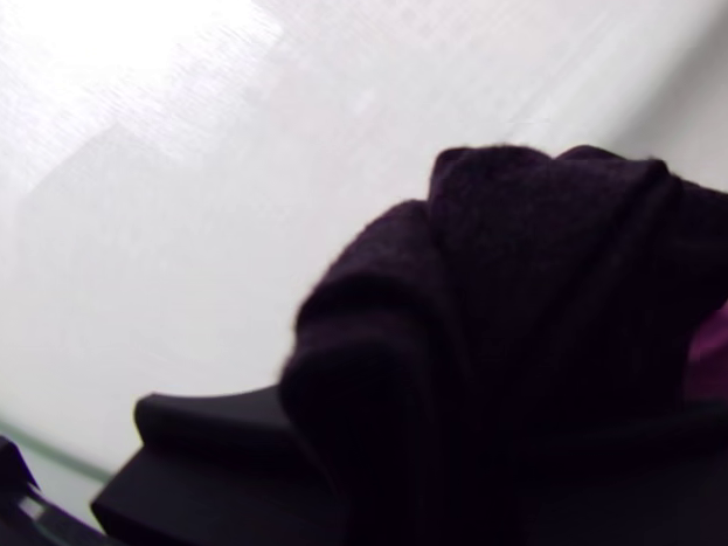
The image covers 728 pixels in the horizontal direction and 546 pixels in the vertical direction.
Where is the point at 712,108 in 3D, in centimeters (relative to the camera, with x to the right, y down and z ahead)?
(44.2, -21.1, 33.9)

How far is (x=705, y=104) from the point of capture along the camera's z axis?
0.335m

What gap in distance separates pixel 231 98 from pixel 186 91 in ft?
0.131

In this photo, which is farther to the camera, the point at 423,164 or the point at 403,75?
the point at 423,164

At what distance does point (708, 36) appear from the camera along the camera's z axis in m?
0.279

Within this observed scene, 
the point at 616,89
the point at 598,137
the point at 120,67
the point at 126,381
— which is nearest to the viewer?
the point at 120,67

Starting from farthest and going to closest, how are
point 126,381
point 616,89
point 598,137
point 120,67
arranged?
point 126,381 > point 598,137 > point 616,89 > point 120,67

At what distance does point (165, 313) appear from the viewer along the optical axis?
1.349 ft

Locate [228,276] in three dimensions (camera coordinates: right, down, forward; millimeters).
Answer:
(-139, 5, 394)

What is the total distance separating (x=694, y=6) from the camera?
25.7 cm

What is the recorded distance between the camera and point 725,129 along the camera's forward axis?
1.184ft

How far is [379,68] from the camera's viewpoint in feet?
0.957

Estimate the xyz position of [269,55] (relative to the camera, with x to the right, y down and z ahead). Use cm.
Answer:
(-8.0, -16.3, 27.1)

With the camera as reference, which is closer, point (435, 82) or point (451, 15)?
point (451, 15)

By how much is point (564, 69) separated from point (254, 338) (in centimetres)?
43.6

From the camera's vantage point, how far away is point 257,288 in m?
0.410

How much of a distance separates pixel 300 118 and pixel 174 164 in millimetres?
118

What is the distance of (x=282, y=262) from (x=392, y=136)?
16.2 centimetres

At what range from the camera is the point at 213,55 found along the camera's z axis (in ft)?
0.862

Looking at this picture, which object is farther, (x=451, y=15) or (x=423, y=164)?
(x=423, y=164)

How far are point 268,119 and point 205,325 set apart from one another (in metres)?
0.244

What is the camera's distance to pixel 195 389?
0.500 metres

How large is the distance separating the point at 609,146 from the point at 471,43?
0.204 meters
